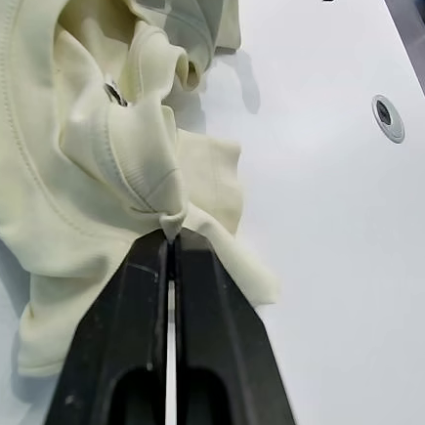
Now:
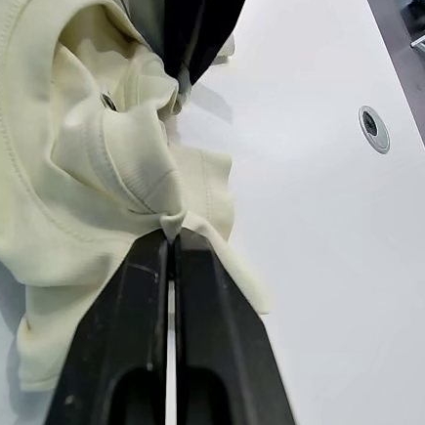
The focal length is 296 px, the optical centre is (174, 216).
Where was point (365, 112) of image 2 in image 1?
[379, 101]
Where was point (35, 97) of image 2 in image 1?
[40, 83]
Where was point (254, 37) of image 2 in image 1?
[262, 25]
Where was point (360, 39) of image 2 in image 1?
[372, 27]
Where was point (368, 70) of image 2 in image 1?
[382, 59]
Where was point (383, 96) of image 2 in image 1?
[397, 84]
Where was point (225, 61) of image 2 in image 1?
[232, 52]
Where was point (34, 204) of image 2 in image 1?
[39, 191]
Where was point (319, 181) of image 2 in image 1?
[331, 171]
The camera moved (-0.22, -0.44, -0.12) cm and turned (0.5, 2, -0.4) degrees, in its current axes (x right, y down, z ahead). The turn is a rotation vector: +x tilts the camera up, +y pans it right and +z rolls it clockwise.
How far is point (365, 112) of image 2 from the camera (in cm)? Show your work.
Same point in image 1: (379, 101)
Lens distortion: small
Without the rotation = (379, 101) rotated by (-0.5, -2, 0.4) degrees = (364, 108)
Parallax in y = 108 - 112 = -4 px, too small to triangulate
Depth ≈ 34.2 cm
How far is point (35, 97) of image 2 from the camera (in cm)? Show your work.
Same point in image 1: (40, 83)
Lens distortion: small
Without the rotation = (40, 83) rotated by (-0.5, -2, 0.4) degrees = (29, 83)
Parallax in y = 83 - 97 = -14 px
Pixels from centre = 83 - 216 = -133 px
Depth = (focal length * move down - pixels from centre * move ahead) / parallax = (296 * (-0.44) - (-133) * (-0.12)) / (-14) = (-130.24 - 15.96) / (-14) = -146.2 / (-14) = 10.4 cm
